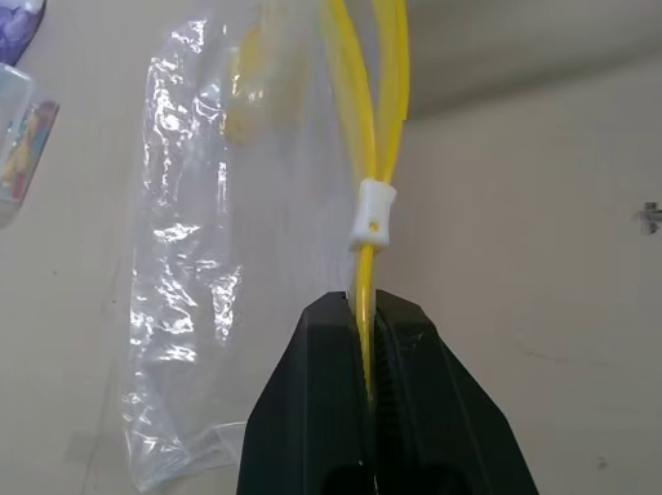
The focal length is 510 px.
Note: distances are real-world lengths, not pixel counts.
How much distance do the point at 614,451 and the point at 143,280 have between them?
165 millimetres

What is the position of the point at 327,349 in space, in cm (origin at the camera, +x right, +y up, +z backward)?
(-0.1, -1.5, -7.3)

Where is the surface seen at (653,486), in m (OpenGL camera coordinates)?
(0.057, -0.042, -0.089)

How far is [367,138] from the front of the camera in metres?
0.100

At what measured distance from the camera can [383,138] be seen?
0.333ft

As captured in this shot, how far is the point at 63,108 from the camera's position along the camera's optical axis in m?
0.342

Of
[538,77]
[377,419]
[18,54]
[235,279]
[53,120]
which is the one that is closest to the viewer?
[377,419]

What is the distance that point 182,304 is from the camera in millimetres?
180

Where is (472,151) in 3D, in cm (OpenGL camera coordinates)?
(3.6, 2.4, -13.3)

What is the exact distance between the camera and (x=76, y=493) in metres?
0.195

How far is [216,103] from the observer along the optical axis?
0.686 ft

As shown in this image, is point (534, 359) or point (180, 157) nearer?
point (534, 359)

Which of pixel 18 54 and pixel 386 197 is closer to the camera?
pixel 386 197

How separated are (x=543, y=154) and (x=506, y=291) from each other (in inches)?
1.35

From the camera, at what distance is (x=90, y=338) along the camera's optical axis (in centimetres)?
22.0

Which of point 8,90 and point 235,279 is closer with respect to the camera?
point 235,279

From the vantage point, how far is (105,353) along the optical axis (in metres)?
0.208

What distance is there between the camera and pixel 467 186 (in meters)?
0.130

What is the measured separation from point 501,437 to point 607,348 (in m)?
0.050

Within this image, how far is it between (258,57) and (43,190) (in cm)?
20.3

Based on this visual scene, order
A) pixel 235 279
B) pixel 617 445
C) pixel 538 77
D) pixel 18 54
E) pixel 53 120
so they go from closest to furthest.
1. pixel 617 445
2. pixel 538 77
3. pixel 235 279
4. pixel 53 120
5. pixel 18 54

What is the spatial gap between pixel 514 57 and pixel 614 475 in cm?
10.1

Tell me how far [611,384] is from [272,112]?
13.8 cm
